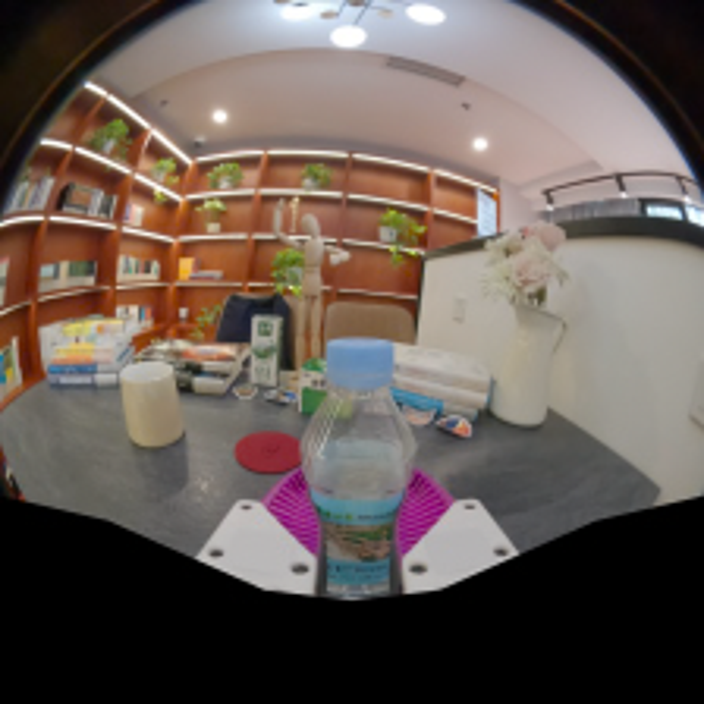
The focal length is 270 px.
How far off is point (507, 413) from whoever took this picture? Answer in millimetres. about 417 millimetres
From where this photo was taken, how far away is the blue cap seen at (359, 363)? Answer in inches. about 3.9 inches
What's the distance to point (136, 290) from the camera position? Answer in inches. about 71.2 inches
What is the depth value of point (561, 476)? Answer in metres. about 0.251 metres
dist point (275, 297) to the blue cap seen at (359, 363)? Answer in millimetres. about 1012 millimetres
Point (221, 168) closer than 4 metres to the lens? yep
